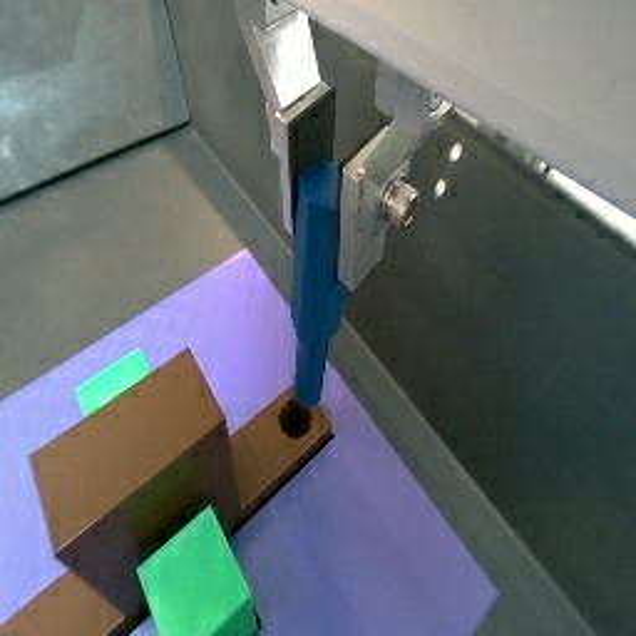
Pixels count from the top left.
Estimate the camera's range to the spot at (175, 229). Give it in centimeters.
38.2
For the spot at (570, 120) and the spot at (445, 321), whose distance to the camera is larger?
spot at (445, 321)
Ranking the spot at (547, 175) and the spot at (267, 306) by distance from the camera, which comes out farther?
spot at (267, 306)
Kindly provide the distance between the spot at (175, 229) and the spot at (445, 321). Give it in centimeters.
26.3
